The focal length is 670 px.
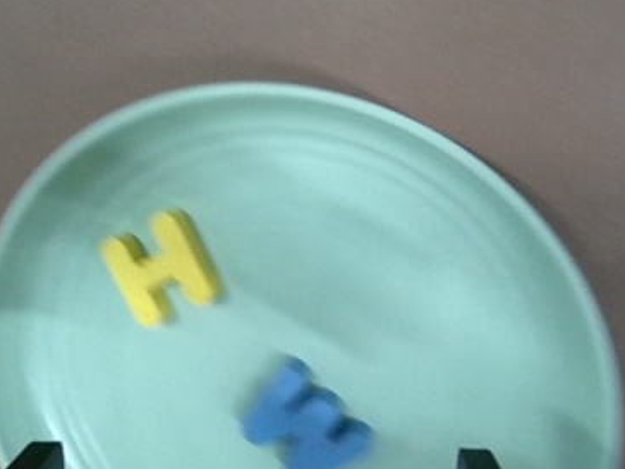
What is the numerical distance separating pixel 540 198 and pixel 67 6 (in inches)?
6.23

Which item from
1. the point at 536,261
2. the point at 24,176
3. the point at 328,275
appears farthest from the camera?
the point at 24,176

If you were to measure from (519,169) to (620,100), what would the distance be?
0.032 meters

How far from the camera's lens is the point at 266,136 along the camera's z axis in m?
0.196

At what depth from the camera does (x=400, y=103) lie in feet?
0.642

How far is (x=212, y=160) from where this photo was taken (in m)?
0.204

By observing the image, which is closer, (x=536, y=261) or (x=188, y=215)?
(x=536, y=261)

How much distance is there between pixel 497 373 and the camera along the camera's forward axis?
0.668 ft

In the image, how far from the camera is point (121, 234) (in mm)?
217

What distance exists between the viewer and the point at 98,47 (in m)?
0.212

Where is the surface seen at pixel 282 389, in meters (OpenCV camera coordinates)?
(-0.010, 0.049, 0.212)

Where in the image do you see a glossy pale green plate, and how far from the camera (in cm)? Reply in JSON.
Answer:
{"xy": [505, 275], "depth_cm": 19.2}

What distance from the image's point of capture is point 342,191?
0.658 feet

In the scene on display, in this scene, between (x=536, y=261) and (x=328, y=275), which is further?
(x=328, y=275)

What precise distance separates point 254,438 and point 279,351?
2.9 centimetres

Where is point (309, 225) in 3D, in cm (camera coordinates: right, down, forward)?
(-0.1, -0.3, 20.6)

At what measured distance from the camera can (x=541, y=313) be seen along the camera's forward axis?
0.188 meters

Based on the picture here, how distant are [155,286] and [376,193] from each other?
7.8cm
